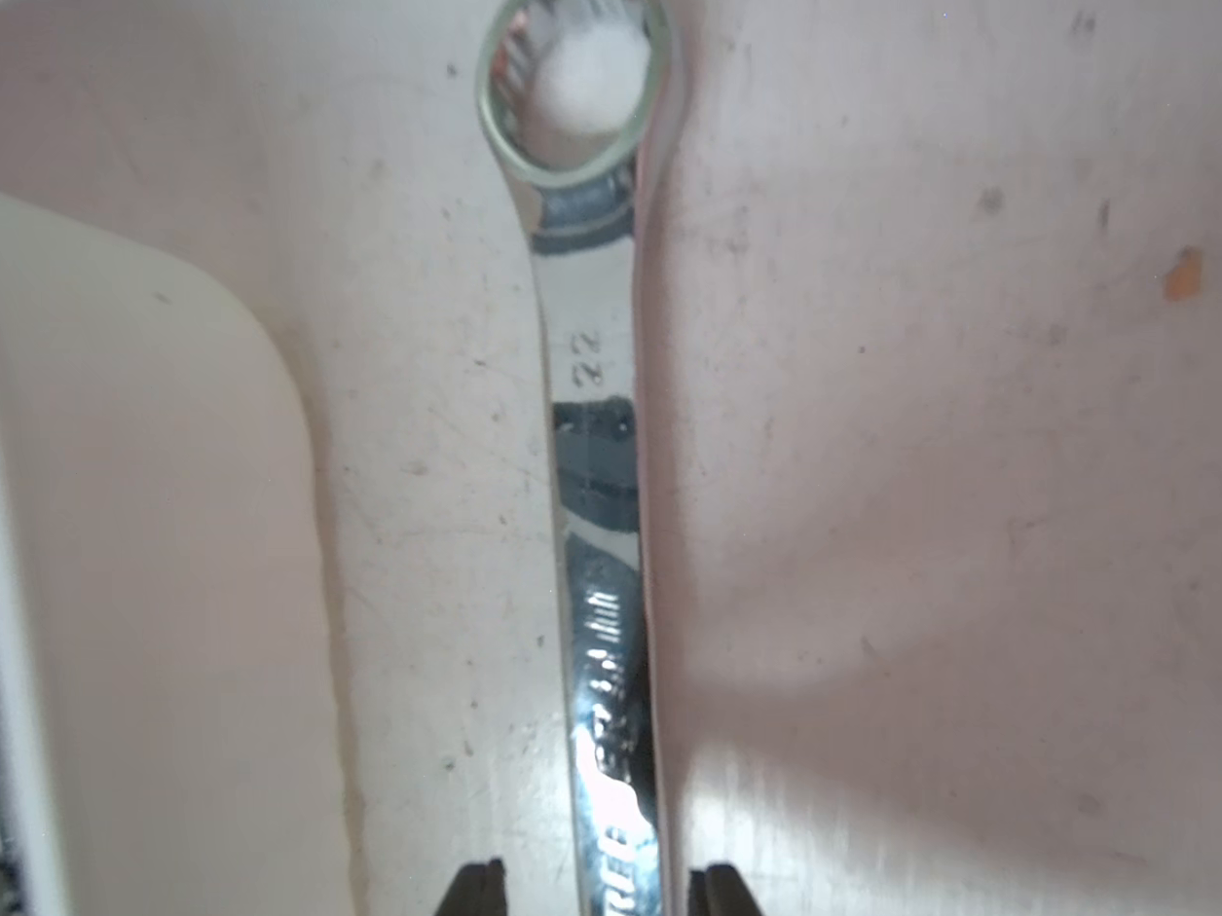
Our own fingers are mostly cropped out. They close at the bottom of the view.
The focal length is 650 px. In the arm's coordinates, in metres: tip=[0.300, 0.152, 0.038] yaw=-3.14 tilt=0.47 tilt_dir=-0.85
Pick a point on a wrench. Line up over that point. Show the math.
Wrench: pixel (607, 557)
Going straight down, the gripper lands at: (663, 815)
Offset right in the picture: about -0.011 m
Offset up in the picture: about 0.043 m
Picture right, in the arm's axes = (cos(yaw), sin(yaw)) = (cos(-3.14), sin(-3.14)) = (-1.000, -0.002)
Picture up, in the arm's axes = (-sin(yaw), cos(yaw)) = (0.002, -1.000)
Move = offset right * picture right + offset up * picture up = -0.011 * (-1.000, -0.002) + 0.043 * (0.002, -1.000) = (0.011, -0.043) m
New position = tip + move = (0.300, 0.152) + (0.011, -0.043) = (0.311, 0.109) m
Distance to move = sqrt(0.011^2 + (-0.043)^2) = 0.044 m
Lined up to begin with (within 0.02 m)? 0.044 >= 0.02, so no
